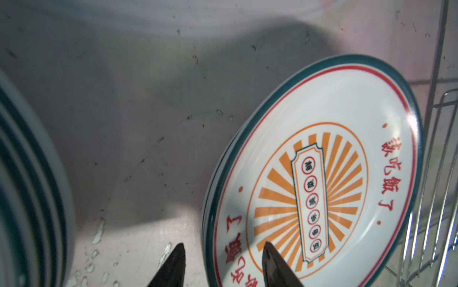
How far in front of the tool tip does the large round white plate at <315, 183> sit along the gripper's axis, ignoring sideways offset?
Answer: 4.3 cm ahead.
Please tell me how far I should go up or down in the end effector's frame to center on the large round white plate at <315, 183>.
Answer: Estimate: 1.2 cm up.
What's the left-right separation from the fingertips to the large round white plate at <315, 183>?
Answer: Looks like 7.5 cm right.
